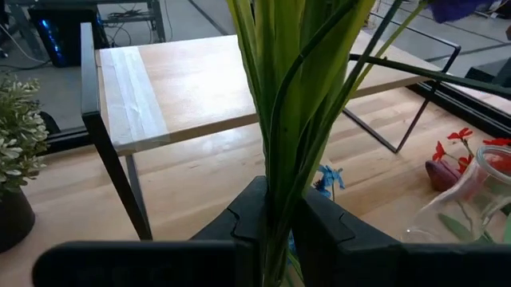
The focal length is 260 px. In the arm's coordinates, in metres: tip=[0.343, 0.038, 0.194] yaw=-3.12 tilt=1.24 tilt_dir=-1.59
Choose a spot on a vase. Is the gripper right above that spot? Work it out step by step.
Vase: at (451, 220)
Where the gripper would land: (281, 190)
Error right in the picture ≈ 0.205 m
Error up in the picture ≈ 0.085 m, ignoring height (the point only appears below the landing spot because of the viewpoint)
Picture right, in the arm's axes = (cos(yaw), sin(yaw)) = (cos(-3.12), sin(-3.12)) = (-1.000, -0.022)
Picture up, in the arm's axes = (-sin(yaw), cos(yaw)) = (0.022, -1.000)
Move = error right × picture right + error up × picture up = 0.205 × (-1.000, -0.022) + 0.085 × (0.022, -1.000) = (-0.203, -0.090) m
Goal = tip + move = (0.343, 0.038) + (-0.203, -0.090) = (0.140, -0.052) m
Distance to move = √((-0.203)² + (-0.090)²) = 0.222 m
Lined up (within 0.02 m)? 0.222 ≥ 0.02, so no
